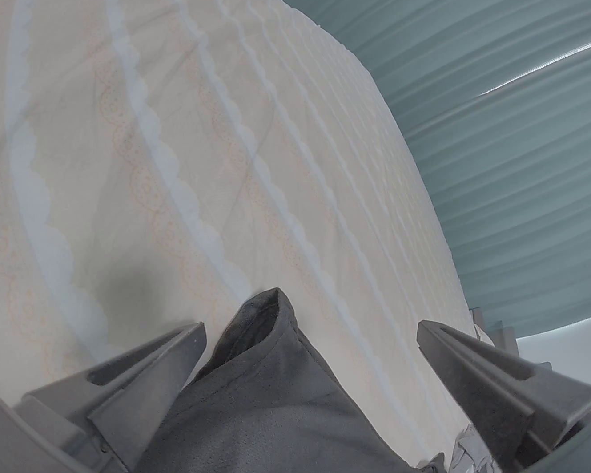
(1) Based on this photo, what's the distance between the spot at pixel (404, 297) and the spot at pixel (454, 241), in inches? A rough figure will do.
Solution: approx 48 in
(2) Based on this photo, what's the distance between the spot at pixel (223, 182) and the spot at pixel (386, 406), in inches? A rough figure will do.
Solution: approx 11 in
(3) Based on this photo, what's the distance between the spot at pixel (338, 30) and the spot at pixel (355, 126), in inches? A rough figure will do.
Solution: approx 49 in
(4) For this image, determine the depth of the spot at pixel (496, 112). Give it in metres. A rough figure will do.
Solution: Estimated at 0.85 m.
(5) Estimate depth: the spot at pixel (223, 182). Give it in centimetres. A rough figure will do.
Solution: 15 cm or so.
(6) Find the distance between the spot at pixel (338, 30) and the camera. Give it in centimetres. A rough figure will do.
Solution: About 108 cm.
